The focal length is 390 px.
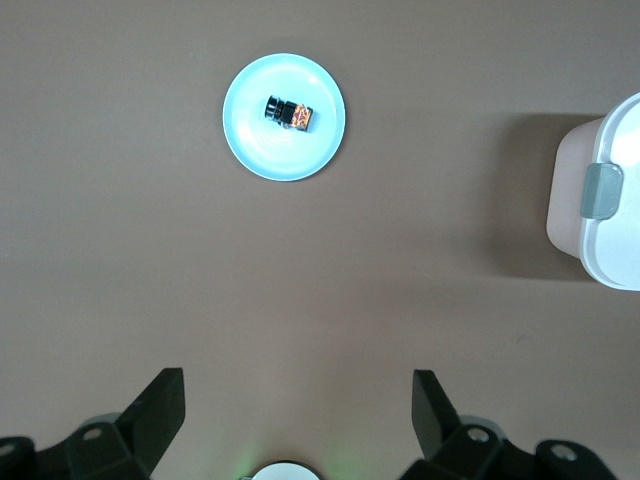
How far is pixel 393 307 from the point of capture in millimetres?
645

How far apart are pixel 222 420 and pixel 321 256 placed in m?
0.352

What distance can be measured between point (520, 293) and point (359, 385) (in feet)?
1.019

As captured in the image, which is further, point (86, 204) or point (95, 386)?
point (95, 386)

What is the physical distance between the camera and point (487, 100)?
58.3 centimetres

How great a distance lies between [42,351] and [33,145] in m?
0.357

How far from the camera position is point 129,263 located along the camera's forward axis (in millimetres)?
648

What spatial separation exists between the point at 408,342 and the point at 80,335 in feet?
1.871

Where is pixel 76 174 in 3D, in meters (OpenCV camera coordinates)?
(-0.401, -0.114, 0.625)

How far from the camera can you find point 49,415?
704mm

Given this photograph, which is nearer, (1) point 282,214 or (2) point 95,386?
(1) point 282,214

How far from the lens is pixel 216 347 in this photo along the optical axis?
26.32 inches

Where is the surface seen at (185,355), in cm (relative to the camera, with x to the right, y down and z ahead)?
(-24.0, 19.4, 67.4)

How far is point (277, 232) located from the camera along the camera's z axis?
630 millimetres

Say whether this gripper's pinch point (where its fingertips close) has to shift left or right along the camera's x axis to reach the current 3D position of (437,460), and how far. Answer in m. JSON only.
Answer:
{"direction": "right", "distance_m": 0.037}

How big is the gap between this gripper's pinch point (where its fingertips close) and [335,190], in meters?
0.475

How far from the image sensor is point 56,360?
2.244ft

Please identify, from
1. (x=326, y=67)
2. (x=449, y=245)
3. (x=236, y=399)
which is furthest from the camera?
(x=236, y=399)

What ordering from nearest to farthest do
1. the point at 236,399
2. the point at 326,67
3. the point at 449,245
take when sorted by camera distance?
1. the point at 326,67
2. the point at 449,245
3. the point at 236,399

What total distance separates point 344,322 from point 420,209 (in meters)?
0.224

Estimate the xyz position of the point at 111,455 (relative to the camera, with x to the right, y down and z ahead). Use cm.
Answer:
(-5.4, 5.4, 9.7)

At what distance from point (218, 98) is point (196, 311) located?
34.9 centimetres

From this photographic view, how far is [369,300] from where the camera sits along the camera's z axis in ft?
2.114

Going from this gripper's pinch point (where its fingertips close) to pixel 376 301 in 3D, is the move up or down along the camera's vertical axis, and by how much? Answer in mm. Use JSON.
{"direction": "down", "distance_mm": 33}

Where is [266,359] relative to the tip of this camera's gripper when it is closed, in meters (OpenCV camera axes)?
(-0.088, 0.137, 0.505)

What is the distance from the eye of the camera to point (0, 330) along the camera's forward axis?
2.222 feet
